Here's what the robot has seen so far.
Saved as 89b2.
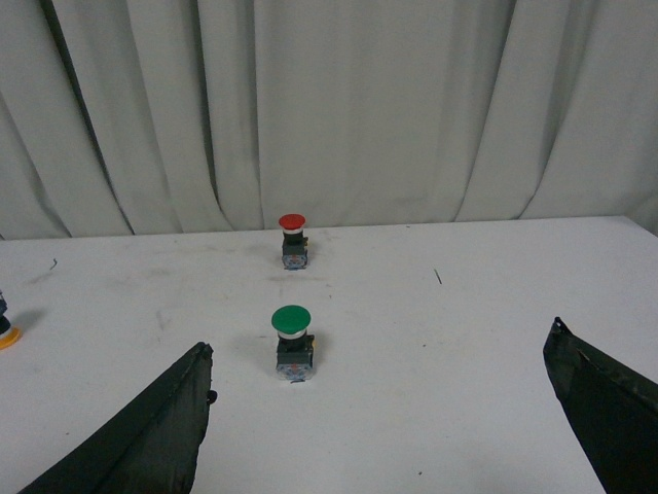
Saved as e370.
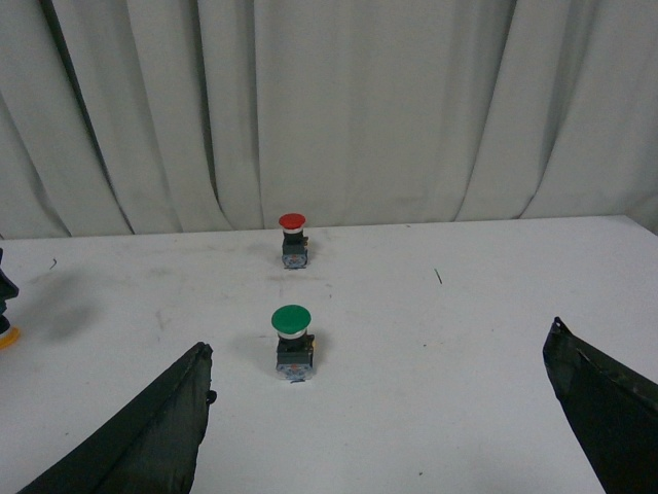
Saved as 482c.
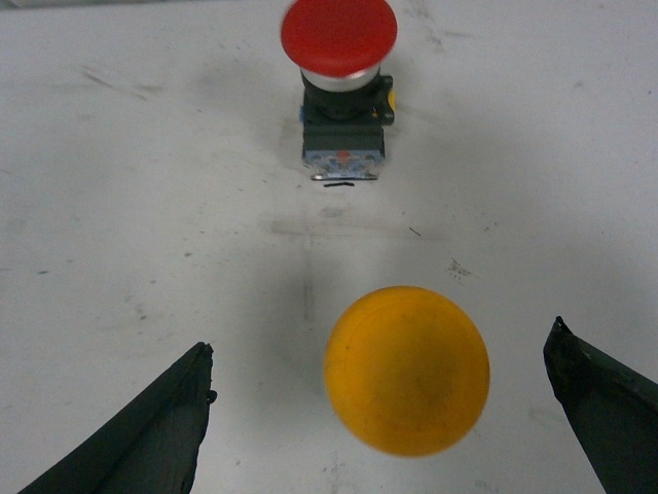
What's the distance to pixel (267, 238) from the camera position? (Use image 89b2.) Around 0.693 m.
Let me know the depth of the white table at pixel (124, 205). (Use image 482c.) Somewhere near 0.197 m.
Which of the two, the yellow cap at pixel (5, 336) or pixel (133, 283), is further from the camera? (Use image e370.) I'd go with pixel (133, 283).
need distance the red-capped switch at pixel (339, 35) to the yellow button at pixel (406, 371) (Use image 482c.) It's about 0.105 m.
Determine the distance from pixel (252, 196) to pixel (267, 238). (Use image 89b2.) My estimate is 0.073 m.
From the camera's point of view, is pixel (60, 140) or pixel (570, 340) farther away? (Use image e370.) The farther one is pixel (60, 140).
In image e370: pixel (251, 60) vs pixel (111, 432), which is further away That's pixel (251, 60).
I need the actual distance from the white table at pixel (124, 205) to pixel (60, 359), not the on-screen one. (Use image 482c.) Approximately 0.074 m.
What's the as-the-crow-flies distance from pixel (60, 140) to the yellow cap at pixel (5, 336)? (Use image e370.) Straight line: 0.293 m.
